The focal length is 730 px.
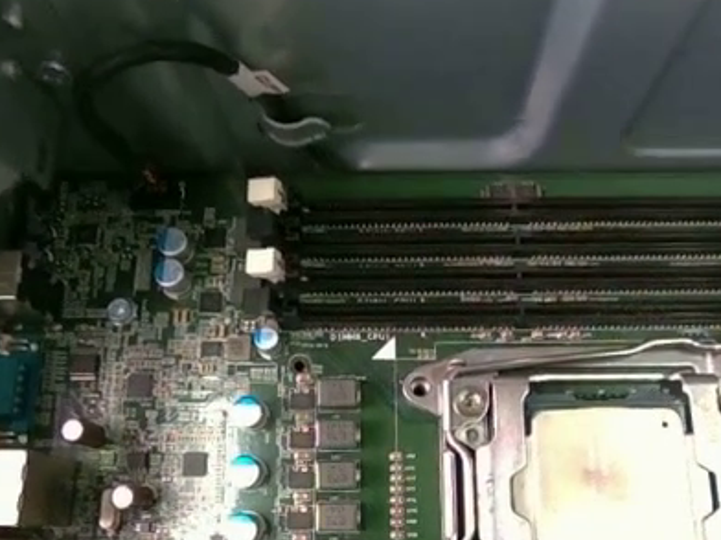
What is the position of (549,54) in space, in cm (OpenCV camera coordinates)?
(4.3, -4.9, 16.6)

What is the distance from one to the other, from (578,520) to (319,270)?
93 mm

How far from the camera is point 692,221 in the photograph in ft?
0.661

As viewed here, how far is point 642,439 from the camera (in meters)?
0.177

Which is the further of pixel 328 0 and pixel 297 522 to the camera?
pixel 297 522

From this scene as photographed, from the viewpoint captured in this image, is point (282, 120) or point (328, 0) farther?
point (282, 120)

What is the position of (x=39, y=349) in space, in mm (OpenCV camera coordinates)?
(-87, 22, 199)

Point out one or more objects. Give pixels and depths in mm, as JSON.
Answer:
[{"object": "cpu cover", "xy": [488, 469], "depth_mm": 178}]

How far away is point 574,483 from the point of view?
0.175 m

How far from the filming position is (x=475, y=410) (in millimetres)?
184

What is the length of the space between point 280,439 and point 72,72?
102mm

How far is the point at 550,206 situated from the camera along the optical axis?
0.671 feet

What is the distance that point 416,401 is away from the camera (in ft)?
0.621

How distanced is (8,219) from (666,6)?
0.174m

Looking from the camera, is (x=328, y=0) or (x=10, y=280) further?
(x=10, y=280)

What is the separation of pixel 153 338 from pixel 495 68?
0.114 m

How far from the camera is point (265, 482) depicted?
0.186 meters

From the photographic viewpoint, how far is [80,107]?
6.67 inches
